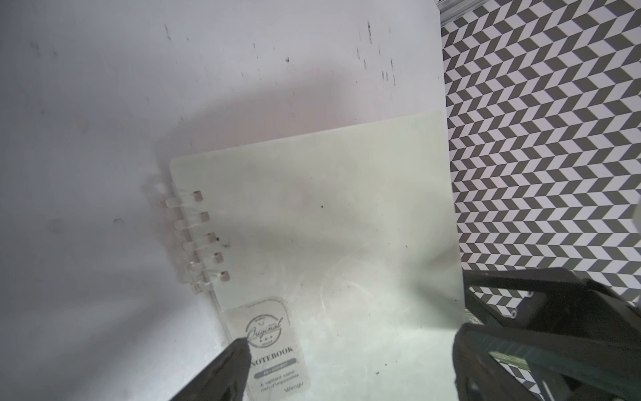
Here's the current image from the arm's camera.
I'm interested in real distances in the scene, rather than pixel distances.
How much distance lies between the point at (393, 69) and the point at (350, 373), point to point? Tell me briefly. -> Straight line: 32.3 cm.
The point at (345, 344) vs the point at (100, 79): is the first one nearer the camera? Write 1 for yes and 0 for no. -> 0
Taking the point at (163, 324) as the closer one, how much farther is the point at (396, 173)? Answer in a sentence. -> Depth difference is 4.3 cm.
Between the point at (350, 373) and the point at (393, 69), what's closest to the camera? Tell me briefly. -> Should be the point at (350, 373).
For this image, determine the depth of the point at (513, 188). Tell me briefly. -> Roughly 53.0 cm.
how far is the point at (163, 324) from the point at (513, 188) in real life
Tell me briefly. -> Estimated: 66.7 cm.
